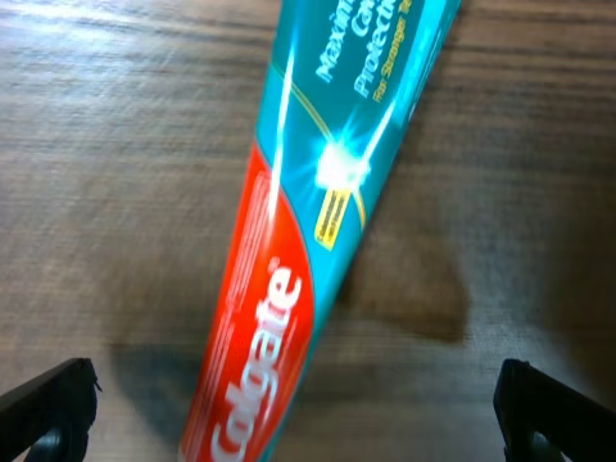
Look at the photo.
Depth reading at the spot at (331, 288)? around 3.1 inches
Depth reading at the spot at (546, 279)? around 3.9 inches
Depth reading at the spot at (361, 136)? around 2.8 inches
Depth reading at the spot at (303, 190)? around 2.9 inches
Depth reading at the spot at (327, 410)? around 4.4 inches
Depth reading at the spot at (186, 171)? around 3.4 inches
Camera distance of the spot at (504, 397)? around 3.6 inches
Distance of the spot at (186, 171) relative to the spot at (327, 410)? around 2.9 inches
